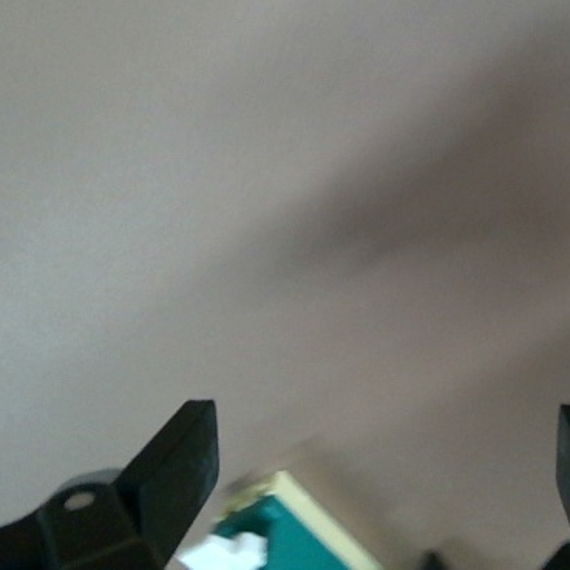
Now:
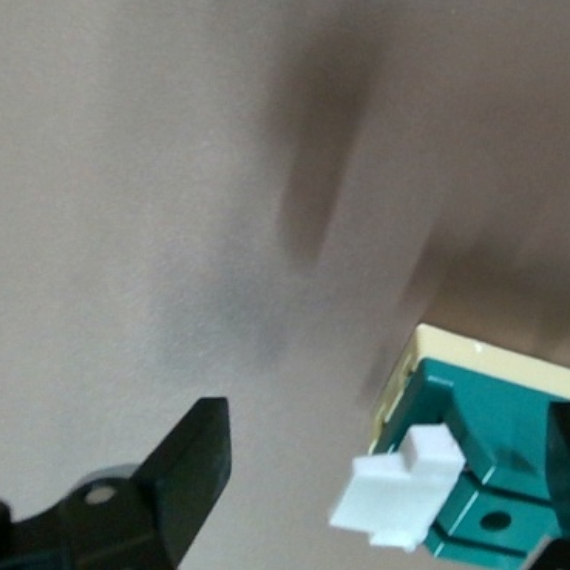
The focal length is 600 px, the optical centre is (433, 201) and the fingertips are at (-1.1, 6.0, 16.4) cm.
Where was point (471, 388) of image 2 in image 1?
[287, 527]
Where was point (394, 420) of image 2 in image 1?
[239, 514]
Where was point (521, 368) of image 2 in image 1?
[321, 523]
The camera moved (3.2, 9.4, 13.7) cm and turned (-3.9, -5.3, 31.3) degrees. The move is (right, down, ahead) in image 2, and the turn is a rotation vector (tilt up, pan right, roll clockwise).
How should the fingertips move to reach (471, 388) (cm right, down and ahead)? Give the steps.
Same point in image 1: (287, 527)
Lens distortion: small
With the camera's turn undone = (287, 527) rotated by (3.9, 5.3, -31.3) degrees = (517, 489)
Parallax in y = 489 - 388 = 101 px
Pixels from centre = 489 - 201 = 288 px
Depth = (focal length * move down - pixels from centre * move ahead) / parallax = (600 * 9.4 - 288 * 13.7) / 101 = (5640 - 3945.6) / 101 = 1694.4 / 101 = 16.8 cm
Right of the camera = (x - centre x) * depth / focal length = (471 - 433) * 16.8 / 600 = 1.1 cm
Down from the camera = (y - centre y) * depth / focal length = (388 - 201) * 16.8 / 600 = 5.2 cm
From the fingertips = (right, down, depth) - fingertips = (1.1, 5.2, 16.8) - (-1.1, 6.0, 16.4) = (2.2, -0.8, 0.4) cm
Between the fingers? maybe
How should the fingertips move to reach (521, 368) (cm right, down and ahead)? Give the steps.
Same point in image 1: (321, 523)
Lens distortion: small
With the camera's turn undone = (321, 523) rotated by (3.9, 5.3, -31.3) degrees = (544, 470)
Parallax in y = 470 - 368 = 102 px
Pixels from centre = 470 - 201 = 269 px
Depth = (focal length * move down - pixels from centre * move ahead) / parallax = (600 * 9.4 - 269 * 13.7) / 102 = (5640 - 3685.3) / 102 = 1954.7 / 102 = 19.2 cm
Right of the camera = (x - centre x) * depth / focal length = (521 - 433) * 19.2 / 600 = 2.8 cm
Down from the camera = (y - centre y) * depth / focal length = (368 - 201) * 19.2 / 600 = 5.3 cm
From the fingertips = (right, down, depth) - fingertips = (2.8, 5.3, 19.2) - (-1.1, 6.0, 16.4) = (3.9, -0.7, 2.8) cm
Between the fingers? no
